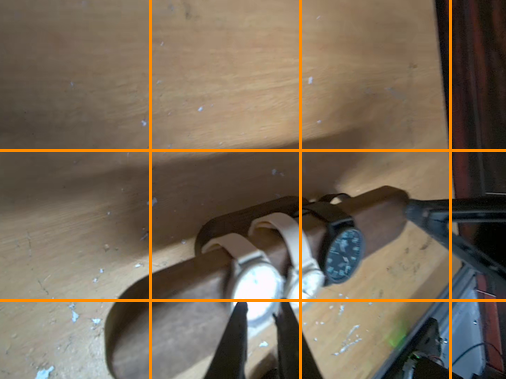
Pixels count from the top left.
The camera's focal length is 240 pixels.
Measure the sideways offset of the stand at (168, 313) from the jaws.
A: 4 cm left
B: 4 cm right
A: 4 cm left
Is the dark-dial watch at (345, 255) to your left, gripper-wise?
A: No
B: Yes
A: No
